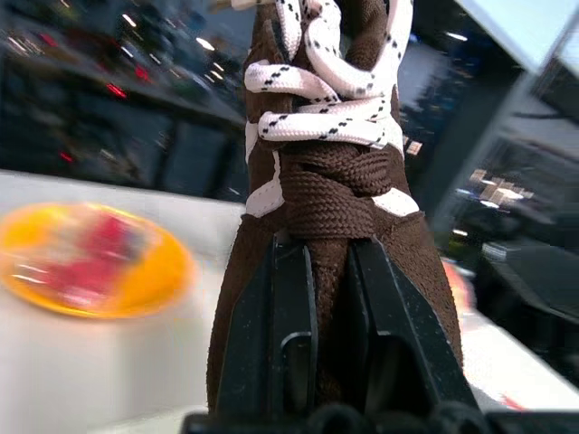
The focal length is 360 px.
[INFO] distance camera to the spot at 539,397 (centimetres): 59.1
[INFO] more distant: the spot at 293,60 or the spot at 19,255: spot at 19,255
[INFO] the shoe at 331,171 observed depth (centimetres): 8.1
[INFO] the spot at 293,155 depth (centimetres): 8.4
